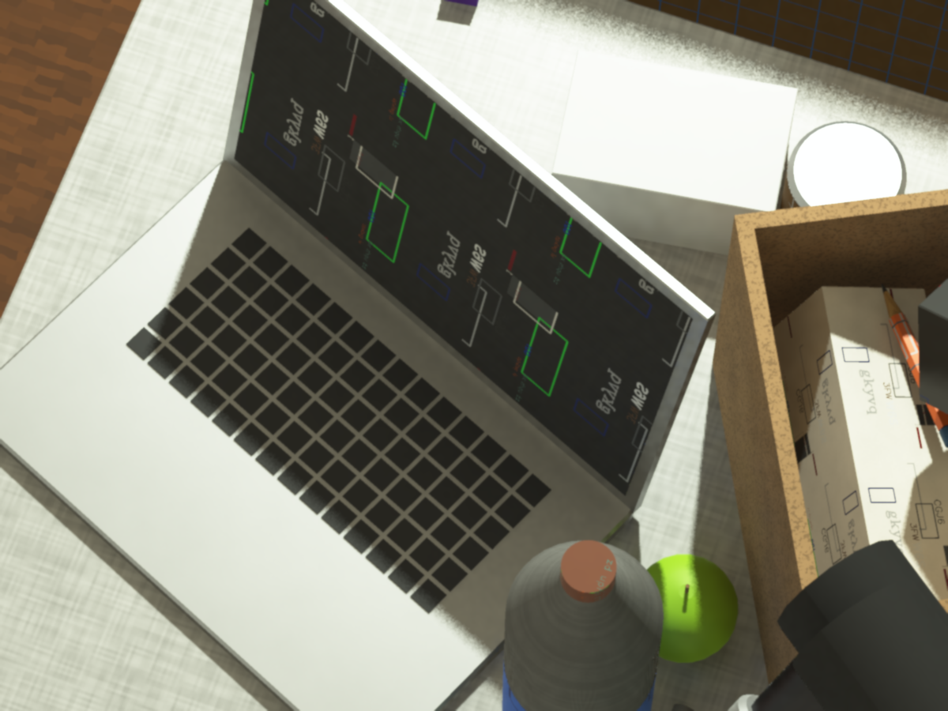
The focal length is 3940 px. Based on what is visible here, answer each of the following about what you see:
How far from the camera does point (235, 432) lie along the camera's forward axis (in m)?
2.466

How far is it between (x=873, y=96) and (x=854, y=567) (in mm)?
627

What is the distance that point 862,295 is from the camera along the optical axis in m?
2.344

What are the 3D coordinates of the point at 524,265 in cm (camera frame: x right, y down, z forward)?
(3.0, -5.4, 236.6)

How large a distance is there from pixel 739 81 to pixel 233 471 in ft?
1.324

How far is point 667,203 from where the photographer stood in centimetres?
247.5

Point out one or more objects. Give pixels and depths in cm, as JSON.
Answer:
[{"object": "bottle", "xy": [581, 632], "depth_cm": 214.2}, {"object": "box", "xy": [672, 148], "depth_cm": 247.5}]

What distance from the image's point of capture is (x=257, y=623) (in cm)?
241.7

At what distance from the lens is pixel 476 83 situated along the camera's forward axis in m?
2.576

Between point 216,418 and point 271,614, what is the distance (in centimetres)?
13.4

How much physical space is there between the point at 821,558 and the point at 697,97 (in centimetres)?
33.2

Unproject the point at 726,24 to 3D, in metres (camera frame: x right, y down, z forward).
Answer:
(0.212, -0.278, 3.311)

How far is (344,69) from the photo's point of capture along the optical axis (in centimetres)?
237.7

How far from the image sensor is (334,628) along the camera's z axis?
2416 millimetres

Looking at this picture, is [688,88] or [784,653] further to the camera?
[688,88]

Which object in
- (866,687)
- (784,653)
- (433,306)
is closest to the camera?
(866,687)

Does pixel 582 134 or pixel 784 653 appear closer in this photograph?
pixel 784 653

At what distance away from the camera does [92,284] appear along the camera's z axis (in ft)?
8.221
